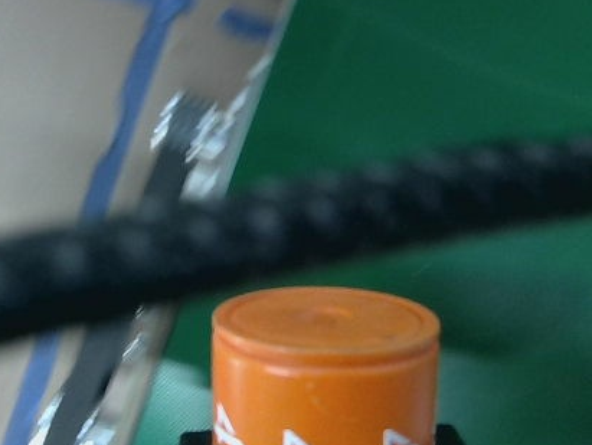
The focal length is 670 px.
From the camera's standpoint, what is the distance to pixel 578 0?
0.183 metres

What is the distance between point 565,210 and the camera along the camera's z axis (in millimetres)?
189

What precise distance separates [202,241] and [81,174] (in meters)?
0.098

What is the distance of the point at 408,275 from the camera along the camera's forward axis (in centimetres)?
19.1

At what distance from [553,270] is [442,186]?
0.130ft

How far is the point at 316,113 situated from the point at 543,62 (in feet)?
0.206

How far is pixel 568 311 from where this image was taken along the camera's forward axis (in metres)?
0.193

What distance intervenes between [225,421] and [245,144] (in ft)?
0.271

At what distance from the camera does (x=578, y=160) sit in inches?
7.37

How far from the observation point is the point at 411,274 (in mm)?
191

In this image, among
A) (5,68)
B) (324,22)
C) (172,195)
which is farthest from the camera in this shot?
(5,68)

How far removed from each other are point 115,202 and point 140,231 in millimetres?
79

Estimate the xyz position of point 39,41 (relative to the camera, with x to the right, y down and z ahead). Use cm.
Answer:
(-9.8, -7.0, 25.2)

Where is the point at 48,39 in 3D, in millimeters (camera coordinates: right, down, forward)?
(-95, -70, 252)

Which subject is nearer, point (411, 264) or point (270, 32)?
point (411, 264)

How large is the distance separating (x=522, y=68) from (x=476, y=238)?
0.048 meters

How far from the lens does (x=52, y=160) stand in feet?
0.843

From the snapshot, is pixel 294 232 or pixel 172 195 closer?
pixel 294 232

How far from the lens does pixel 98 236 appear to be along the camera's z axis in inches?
7.28

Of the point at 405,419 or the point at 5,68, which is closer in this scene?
the point at 405,419

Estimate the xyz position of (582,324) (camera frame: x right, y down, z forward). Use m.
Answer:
(0.081, 0.029, 0.193)

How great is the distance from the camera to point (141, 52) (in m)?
0.254

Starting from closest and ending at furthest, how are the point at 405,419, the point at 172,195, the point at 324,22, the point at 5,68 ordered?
the point at 405,419 < the point at 324,22 < the point at 172,195 < the point at 5,68
